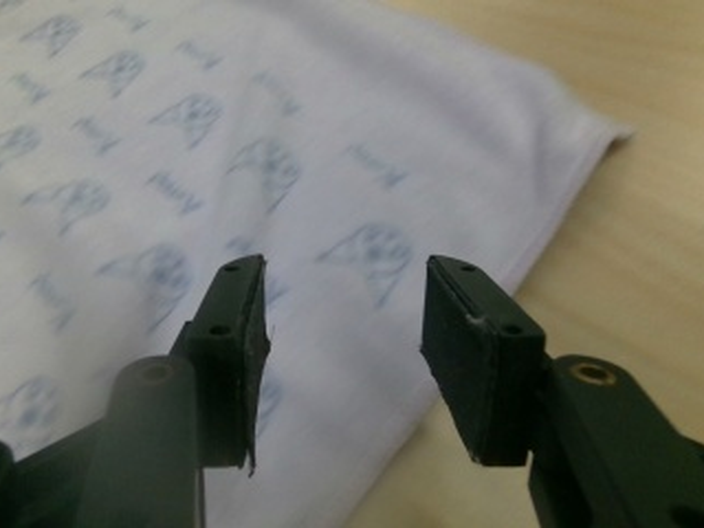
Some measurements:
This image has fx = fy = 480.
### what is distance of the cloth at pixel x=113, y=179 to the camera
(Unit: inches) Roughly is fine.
8 inches.

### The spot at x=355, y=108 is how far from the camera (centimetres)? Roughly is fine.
21 centimetres.

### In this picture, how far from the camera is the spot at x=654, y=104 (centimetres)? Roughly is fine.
20 centimetres.

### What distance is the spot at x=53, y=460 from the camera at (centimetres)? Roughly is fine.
6 centimetres.

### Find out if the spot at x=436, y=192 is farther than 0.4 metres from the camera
Nope.

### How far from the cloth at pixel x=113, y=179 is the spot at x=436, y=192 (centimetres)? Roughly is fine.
13 centimetres.

